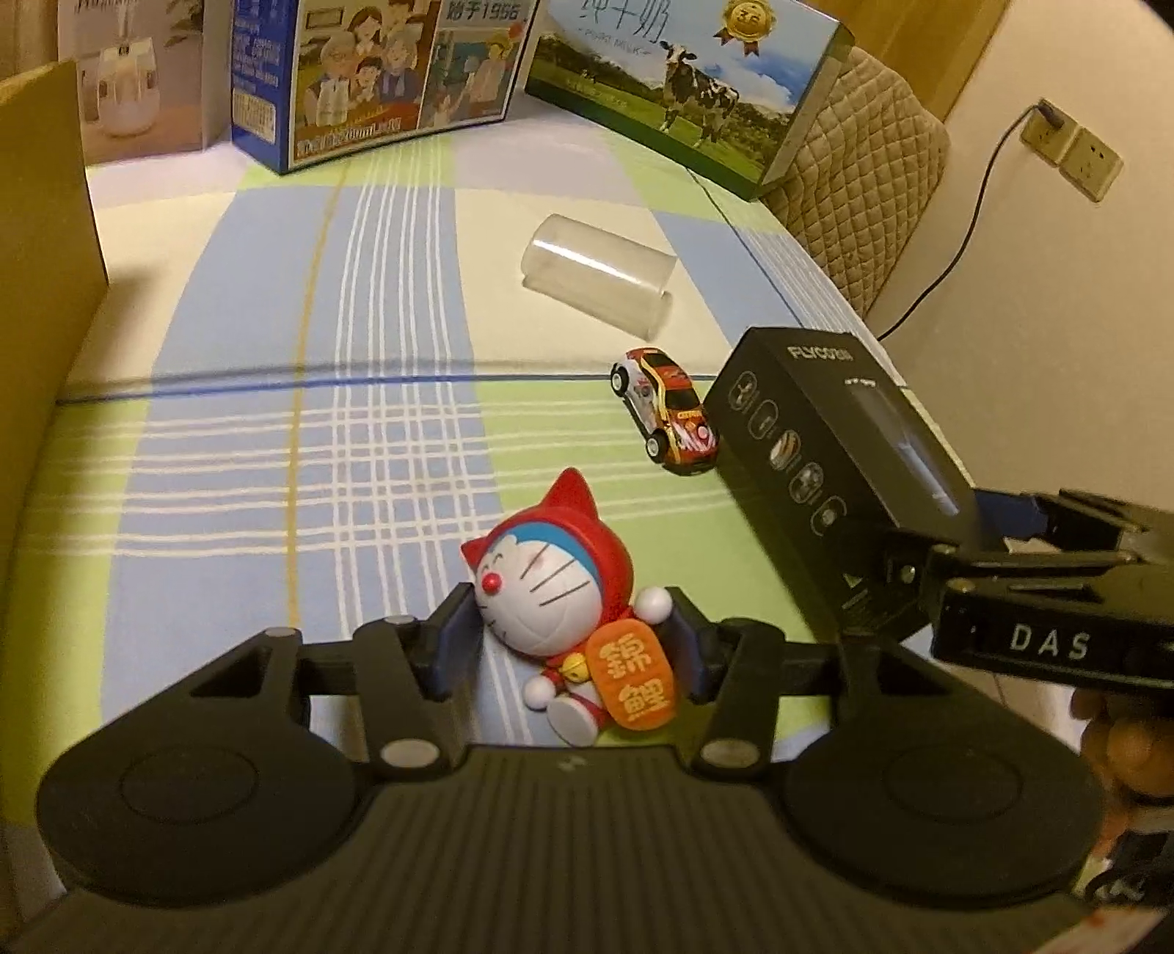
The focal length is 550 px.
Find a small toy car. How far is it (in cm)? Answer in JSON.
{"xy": [665, 408], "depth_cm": 22.6}
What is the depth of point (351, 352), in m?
0.218
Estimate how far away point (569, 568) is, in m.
0.135
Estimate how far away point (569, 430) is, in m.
0.227
